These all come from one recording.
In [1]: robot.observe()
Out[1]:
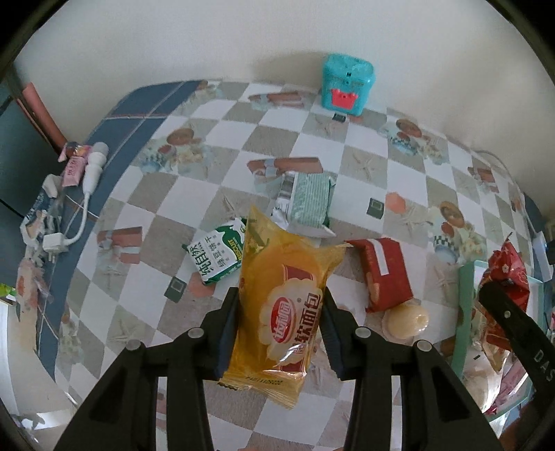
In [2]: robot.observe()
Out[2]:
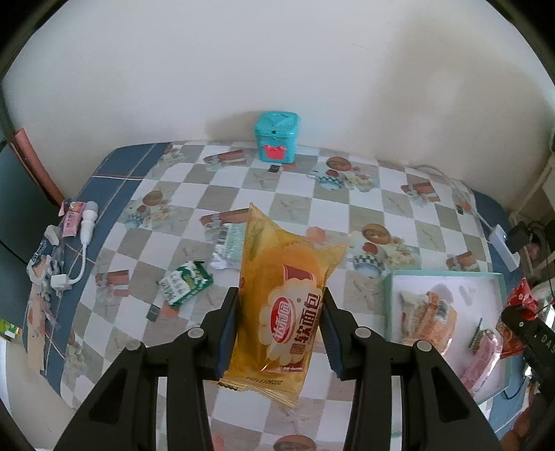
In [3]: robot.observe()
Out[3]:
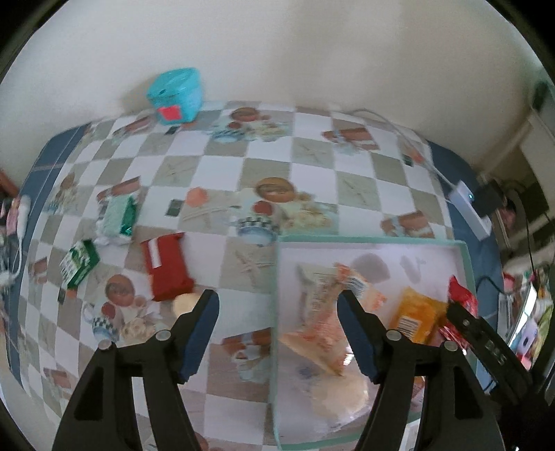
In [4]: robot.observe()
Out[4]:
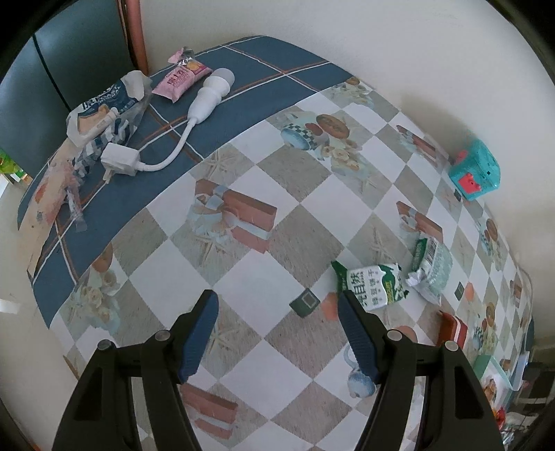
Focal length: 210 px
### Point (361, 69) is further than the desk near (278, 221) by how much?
98 millimeters

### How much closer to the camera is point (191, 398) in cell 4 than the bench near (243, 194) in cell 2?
228 millimeters

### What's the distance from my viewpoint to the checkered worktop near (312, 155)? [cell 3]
304 millimeters

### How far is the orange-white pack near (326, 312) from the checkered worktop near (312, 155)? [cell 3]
232 millimeters

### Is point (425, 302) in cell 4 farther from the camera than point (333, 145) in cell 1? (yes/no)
No

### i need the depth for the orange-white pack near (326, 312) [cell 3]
168 millimeters

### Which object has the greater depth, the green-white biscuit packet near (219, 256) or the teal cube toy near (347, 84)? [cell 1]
The teal cube toy

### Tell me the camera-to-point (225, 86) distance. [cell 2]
358 millimeters

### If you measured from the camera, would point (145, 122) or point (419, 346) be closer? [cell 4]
Point (419, 346)

